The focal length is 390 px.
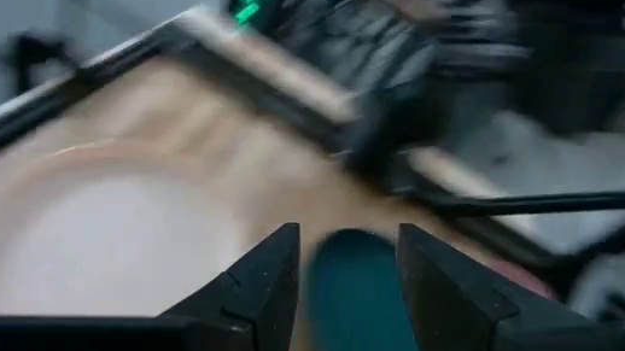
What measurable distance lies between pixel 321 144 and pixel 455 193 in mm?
242

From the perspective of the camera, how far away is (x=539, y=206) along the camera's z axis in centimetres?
57.9

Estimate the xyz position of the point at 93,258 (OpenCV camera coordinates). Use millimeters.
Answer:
(-171, 65, 306)

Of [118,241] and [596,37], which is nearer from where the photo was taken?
[596,37]

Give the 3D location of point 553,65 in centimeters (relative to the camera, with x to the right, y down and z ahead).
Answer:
(14.8, -6.8, 23.6)

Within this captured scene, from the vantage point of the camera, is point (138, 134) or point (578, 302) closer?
point (138, 134)

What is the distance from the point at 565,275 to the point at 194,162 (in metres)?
0.61

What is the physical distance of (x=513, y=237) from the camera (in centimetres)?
66.8

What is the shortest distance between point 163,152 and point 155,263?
4.04 inches

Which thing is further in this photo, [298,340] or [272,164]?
[272,164]

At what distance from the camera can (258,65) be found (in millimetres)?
663

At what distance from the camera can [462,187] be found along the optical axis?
67.2 cm

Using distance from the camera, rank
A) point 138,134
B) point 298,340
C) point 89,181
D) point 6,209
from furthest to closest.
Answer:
point 138,134
point 298,340
point 89,181
point 6,209

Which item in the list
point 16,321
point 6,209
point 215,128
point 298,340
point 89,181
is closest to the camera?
point 16,321

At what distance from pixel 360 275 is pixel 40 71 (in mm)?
443

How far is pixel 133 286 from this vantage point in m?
0.30

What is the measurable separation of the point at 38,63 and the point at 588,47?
53.2 cm

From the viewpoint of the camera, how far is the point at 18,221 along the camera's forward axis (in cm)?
29.2

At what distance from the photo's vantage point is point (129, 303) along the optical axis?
29.6 cm

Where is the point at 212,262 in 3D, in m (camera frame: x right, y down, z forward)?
(-0.084, 0.074, 0.332)

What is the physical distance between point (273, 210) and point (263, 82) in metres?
0.24

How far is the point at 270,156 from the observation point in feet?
1.81

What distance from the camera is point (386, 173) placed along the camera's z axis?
23.66 inches
